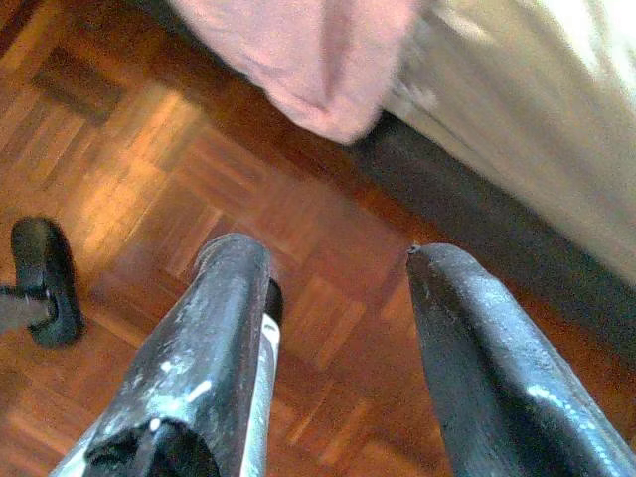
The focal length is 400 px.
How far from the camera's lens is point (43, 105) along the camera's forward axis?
0.623 m

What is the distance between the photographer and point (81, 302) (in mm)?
638

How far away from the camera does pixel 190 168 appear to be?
2.129 feet

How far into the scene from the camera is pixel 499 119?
33.1 cm

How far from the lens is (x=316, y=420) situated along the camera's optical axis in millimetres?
680

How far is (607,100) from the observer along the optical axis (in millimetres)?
276

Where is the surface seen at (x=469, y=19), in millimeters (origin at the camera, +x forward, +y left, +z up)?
(269, -106, 149)

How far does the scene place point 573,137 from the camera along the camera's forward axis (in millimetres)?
301

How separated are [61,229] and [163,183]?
0.575 ft

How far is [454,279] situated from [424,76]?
0.302m

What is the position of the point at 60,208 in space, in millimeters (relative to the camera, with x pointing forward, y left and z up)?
(630, 406, 45)

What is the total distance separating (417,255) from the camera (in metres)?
0.100

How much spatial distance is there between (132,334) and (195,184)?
0.265 m

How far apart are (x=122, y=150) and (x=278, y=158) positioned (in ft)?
0.824

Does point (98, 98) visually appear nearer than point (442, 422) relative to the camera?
No

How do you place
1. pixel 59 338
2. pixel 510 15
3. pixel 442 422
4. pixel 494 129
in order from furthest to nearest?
pixel 59 338 > pixel 494 129 > pixel 510 15 > pixel 442 422

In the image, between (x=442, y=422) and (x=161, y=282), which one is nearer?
(x=442, y=422)

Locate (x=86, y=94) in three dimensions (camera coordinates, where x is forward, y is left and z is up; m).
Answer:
(0.629, 0.363, 0.226)

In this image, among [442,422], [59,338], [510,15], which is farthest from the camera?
[59,338]

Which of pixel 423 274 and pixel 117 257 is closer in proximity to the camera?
pixel 423 274

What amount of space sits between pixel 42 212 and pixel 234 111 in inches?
13.53

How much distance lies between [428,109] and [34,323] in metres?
0.619

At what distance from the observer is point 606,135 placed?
0.933 ft
